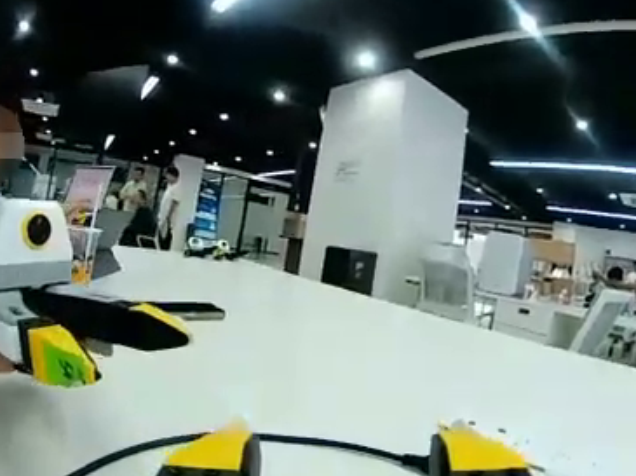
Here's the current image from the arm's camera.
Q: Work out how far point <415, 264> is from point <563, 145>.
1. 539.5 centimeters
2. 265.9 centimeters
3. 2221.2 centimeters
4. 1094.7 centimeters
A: 2. 265.9 centimeters
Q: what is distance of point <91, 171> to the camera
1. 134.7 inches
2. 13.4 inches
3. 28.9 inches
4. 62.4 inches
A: 4. 62.4 inches
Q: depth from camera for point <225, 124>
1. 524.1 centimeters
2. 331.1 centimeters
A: 1. 524.1 centimeters
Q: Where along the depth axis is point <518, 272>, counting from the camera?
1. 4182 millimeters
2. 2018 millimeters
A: 2. 2018 millimeters
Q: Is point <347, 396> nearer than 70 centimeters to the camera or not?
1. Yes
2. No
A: 1. Yes
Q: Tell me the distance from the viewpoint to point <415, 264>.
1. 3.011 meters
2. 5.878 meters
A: 1. 3.011 meters
